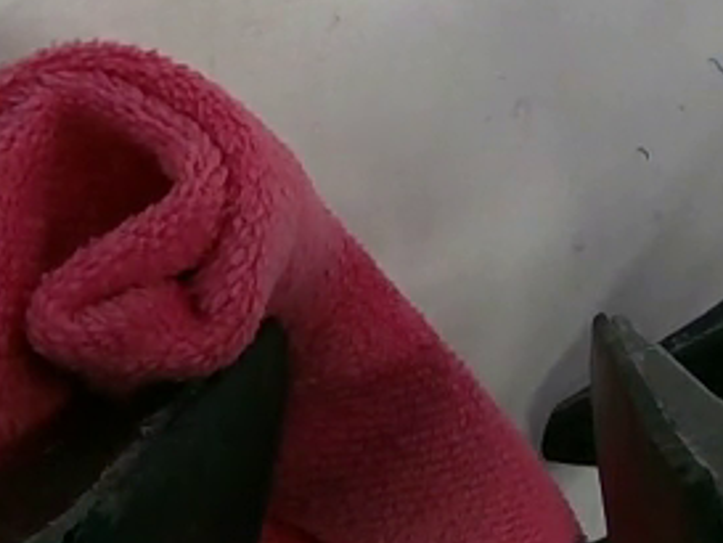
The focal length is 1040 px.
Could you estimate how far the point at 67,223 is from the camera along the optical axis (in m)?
0.119

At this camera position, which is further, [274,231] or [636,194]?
[636,194]

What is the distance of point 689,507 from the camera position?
0.279 ft

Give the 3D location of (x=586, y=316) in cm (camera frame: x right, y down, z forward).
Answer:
(5.0, 1.0, 22.5)

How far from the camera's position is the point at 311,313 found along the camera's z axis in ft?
0.461

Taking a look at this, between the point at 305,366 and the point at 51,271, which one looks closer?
the point at 51,271

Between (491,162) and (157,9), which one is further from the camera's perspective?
(491,162)

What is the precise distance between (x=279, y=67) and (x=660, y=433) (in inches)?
3.43

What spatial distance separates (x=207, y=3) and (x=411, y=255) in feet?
0.195

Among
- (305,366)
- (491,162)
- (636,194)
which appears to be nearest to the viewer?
(305,366)

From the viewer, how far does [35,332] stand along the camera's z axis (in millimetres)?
109

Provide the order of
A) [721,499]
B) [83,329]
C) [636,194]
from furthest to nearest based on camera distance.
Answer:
[636,194], [83,329], [721,499]

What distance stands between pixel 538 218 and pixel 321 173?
0.059 meters

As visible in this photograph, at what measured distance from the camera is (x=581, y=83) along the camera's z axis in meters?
0.213

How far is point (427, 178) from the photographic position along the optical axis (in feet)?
0.608

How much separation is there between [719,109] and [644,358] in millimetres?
153

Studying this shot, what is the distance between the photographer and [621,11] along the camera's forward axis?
8.65 inches

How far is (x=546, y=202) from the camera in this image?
210 mm

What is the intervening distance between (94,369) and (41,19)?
0.162 feet

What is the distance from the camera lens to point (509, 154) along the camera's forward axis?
0.200m

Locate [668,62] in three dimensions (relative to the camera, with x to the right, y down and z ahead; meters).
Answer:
(0.073, -0.049, 0.235)

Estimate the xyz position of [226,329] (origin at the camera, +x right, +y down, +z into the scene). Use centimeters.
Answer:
(-1.4, 0.6, 11.5)

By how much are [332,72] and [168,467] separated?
0.278ft
